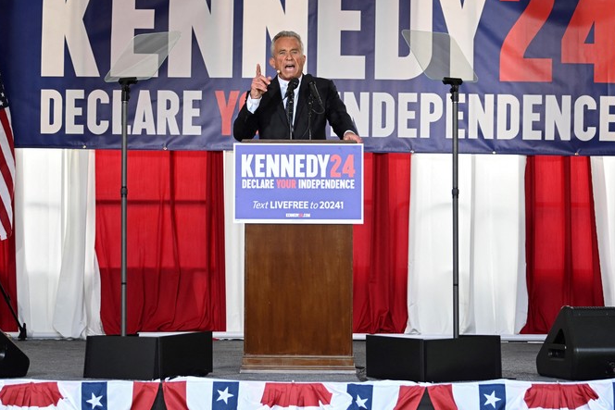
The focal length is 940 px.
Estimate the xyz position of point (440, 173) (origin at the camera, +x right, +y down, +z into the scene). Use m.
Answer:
(1.01, -0.24, 7.19)

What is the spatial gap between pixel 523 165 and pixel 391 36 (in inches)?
58.5

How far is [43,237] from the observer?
7.15 meters

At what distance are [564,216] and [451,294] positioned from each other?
3.50ft

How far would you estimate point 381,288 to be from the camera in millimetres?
7241

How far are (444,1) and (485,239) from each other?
183 centimetres

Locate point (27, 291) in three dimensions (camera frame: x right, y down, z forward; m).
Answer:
(-2.13, 0.66, 7.09)

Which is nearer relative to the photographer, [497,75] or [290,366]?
[290,366]

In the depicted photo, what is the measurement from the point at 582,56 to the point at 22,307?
14.8 feet

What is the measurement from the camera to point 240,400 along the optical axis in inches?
157

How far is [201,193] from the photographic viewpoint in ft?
23.6

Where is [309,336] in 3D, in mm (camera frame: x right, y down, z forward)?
(11, 615, 4389)

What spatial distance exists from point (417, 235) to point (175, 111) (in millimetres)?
2053

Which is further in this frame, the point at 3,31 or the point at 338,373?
the point at 3,31

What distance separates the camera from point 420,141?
21.9ft

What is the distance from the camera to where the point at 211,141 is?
6624 mm

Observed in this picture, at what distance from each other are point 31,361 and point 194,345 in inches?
56.5

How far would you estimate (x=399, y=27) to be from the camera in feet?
22.0

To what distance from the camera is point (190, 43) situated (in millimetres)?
6674

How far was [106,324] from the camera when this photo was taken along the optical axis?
7.15 m

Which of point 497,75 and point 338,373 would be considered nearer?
point 338,373
